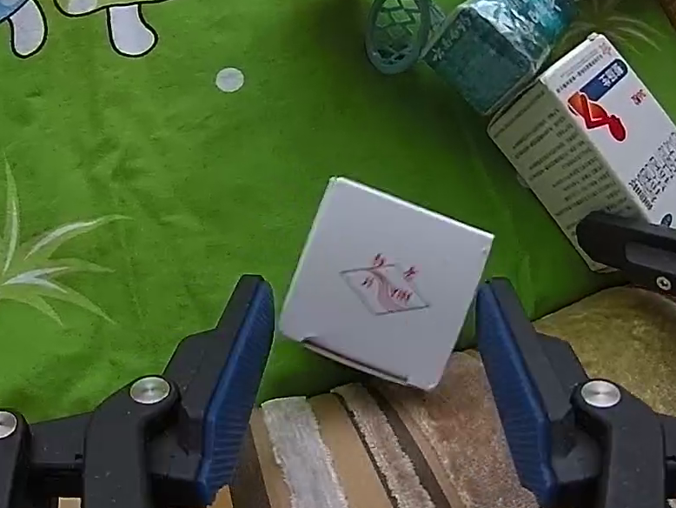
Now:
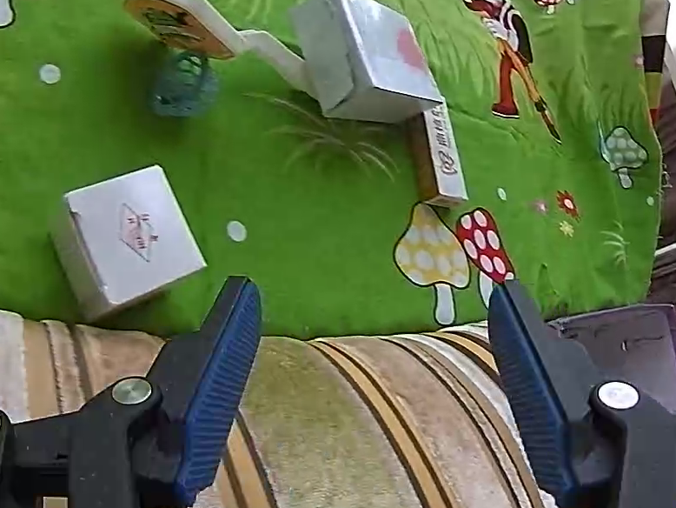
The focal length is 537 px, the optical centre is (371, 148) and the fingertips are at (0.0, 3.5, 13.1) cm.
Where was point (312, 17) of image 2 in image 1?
out of view
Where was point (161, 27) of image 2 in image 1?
out of view
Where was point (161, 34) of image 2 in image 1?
out of view
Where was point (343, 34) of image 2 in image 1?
out of view
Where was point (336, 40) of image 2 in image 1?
out of view
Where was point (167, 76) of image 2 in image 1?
[377, 25]
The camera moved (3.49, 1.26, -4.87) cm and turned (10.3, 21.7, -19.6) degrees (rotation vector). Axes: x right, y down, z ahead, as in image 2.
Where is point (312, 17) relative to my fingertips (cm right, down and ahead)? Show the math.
Same point in image 1: out of view, so can't triangulate
Depth by eye ≈ 28.2 cm
Right of the camera ≈ -3.2 cm
Down from the camera ≈ -7.0 cm
From the fingertips = (right, down, depth) - fingertips = (-3.2, -7.0, 28.2) - (0.0, 3.5, 13.1) = (-3.2, -10.5, 15.1) cm
Between the fingers? no
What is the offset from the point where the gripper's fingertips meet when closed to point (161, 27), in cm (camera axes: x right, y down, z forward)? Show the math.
Same point in image 1: out of view, so can't triangulate
Depth by eye ≈ 22.8 cm
Right of the camera ≈ -9.6 cm
Down from the camera ≈ -5.5 cm
From the fingertips = (right, down, depth) - fingertips = (-9.6, -5.5, 22.8) - (0.0, 3.5, 13.1) = (-9.6, -9.0, 9.7) cm
Between the fingers? no
